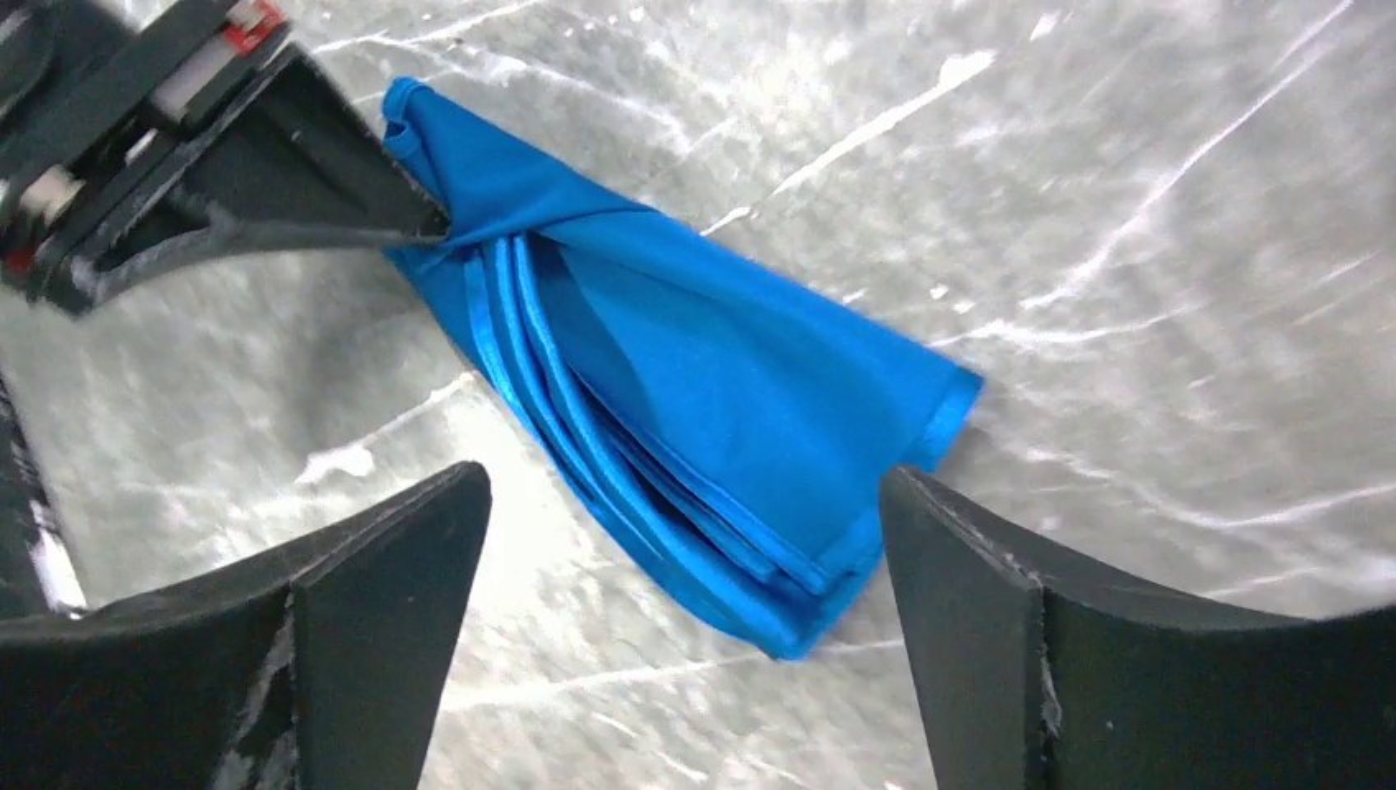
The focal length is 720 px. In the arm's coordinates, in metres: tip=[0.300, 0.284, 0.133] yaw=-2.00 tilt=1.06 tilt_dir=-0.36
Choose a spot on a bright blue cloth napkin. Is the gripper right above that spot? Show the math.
Bright blue cloth napkin: at (725, 404)
Where the gripper would land: (734, 499)
Error right in the picture ≈ -0.004 m
Error up in the picture ≈ 0.035 m
Picture right, in the arm's axes = (cos(yaw), sin(yaw)) = (cos(-2.00), sin(-2.00)) = (-0.416, -0.909)
Picture up, in the arm's axes = (-sin(yaw), cos(yaw)) = (0.909, -0.416)
Move = error right * picture right + error up * picture up = -0.004 * (-0.416, -0.909) + 0.035 * (0.909, -0.416) = (0.033, -0.011) m
Target = tip + move = (0.300, 0.284) + (0.033, -0.011) = (0.333, 0.273) m
Distance to move = sqrt(0.033^2 + (-0.011)^2) = 0.035 m
Lined up (within 0.02 m)? 0.035 >= 0.02, so no
